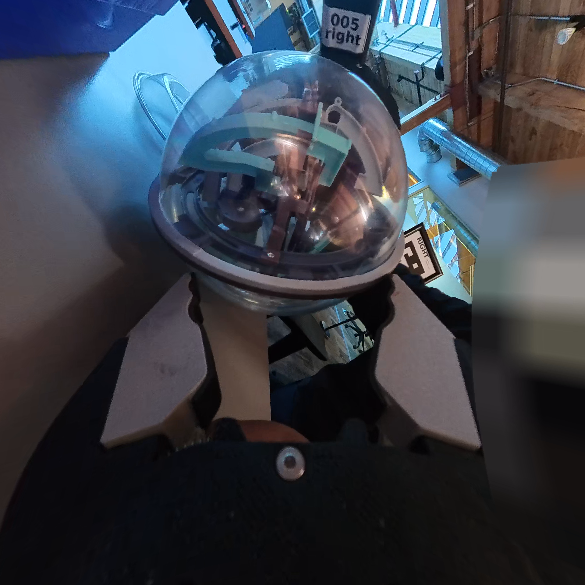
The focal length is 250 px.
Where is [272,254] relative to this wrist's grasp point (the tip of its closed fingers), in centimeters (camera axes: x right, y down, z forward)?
(-0.7, 0.0, -5.6)

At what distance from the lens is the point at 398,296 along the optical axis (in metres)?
0.105

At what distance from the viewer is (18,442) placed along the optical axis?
0.251 feet

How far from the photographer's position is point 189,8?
1.442 m

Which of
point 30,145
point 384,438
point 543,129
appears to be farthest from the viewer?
point 543,129

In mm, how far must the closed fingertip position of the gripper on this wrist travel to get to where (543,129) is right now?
4833

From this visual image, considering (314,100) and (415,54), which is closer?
(314,100)

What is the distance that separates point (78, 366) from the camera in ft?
0.321

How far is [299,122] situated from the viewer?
0.333 feet

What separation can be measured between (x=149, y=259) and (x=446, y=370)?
162mm

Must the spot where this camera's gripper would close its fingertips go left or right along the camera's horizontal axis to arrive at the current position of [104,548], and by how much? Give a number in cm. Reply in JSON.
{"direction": "left", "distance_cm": 3.0}

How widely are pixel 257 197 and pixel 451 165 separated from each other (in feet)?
19.754

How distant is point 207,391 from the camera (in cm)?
7.0

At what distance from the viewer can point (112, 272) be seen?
5.00 inches

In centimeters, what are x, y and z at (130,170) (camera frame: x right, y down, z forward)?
(-11.1, -8.4, 16.8)

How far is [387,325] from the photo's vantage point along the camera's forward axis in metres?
0.093

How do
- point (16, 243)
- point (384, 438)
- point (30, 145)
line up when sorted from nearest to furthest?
point (384, 438) → point (16, 243) → point (30, 145)

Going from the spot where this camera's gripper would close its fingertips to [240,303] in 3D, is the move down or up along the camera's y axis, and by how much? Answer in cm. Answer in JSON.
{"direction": "down", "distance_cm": 2.0}

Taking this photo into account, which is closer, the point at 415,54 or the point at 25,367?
the point at 25,367

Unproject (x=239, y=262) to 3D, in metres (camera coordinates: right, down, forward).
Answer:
(-0.021, -0.012, 0.096)

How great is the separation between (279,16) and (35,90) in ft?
15.792

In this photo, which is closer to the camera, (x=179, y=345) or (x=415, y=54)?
(x=179, y=345)

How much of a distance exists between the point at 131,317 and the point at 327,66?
154 millimetres

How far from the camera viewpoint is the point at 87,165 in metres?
0.140

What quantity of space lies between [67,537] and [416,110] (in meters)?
5.154

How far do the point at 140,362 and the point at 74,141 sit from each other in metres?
0.145

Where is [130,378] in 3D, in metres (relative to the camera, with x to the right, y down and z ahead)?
(-0.047, 0.025, 0.071)
